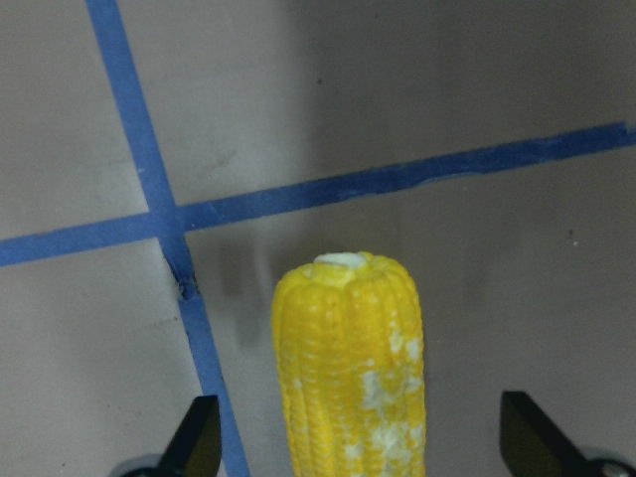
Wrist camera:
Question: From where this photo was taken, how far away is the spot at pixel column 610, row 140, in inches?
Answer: 6.9 in.

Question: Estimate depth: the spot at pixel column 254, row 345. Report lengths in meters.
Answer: Its depth is about 0.191 m.

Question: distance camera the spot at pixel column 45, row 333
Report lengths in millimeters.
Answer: Close to 183 mm.

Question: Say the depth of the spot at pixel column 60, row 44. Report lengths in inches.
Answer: It's about 6.1 in away.

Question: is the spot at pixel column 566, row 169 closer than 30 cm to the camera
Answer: Yes.

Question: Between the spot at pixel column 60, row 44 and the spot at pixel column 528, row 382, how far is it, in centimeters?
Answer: About 22.7 cm.

